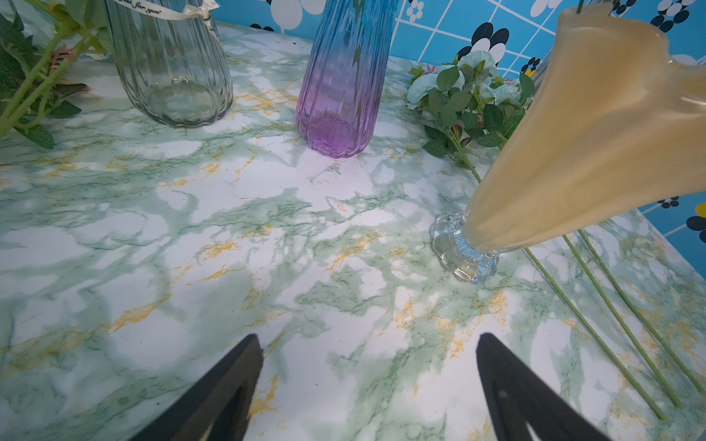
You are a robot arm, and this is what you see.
The gripper's remaining advance to be level with the vase at 342,86 is two hundred forty-eight millimetres.
For a straight-on approach to the vase at 342,86, shift the end effector twenty-six millimetres to the left and seventy-six millimetres up.
